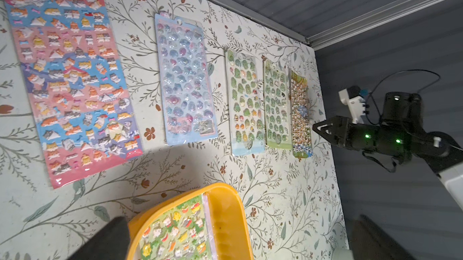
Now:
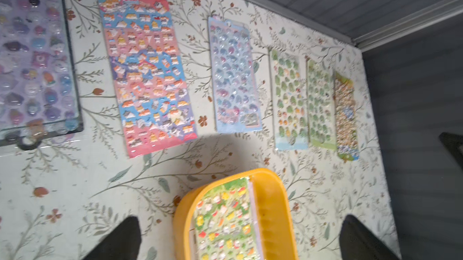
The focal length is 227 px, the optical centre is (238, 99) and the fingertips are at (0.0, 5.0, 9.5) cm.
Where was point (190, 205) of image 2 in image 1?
[135, 234]
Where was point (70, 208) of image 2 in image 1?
out of view
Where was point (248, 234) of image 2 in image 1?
[202, 253]
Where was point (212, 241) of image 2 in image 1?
out of view
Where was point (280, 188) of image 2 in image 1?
[237, 200]
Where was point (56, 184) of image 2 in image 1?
out of view
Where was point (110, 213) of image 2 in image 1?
out of view
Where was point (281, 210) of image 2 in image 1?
[238, 222]
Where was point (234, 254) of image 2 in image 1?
out of view
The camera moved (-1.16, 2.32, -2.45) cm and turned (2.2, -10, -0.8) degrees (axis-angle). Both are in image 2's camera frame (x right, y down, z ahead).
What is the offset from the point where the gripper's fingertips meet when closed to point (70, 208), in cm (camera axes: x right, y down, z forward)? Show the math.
Match in image 1: out of view, so can't triangulate
Estimated depth: about 23.6 cm
Right of the camera: about -17.6 cm
Down from the camera: about 10.7 cm
Offset = (right, down, depth) - fingertips = (-17.6, 10.7, 23.6) - (0.0, 5.0, 9.5) = (-17.6, 5.7, 14.1) cm
If I closed now, would that point be between the fingertips? no
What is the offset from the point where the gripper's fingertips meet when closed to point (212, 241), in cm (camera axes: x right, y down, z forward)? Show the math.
Match in image 1: out of view, so can't triangulate
Estimated depth: about 29.5 cm
Right of the camera: about -3.4 cm
Down from the camera: about 17.4 cm
Offset = (right, down, depth) - fingertips = (-3.4, 17.4, 29.5) - (0.0, 5.0, 9.5) = (-3.4, 12.4, 20.0) cm
If I closed now, would that point be between the fingertips? no
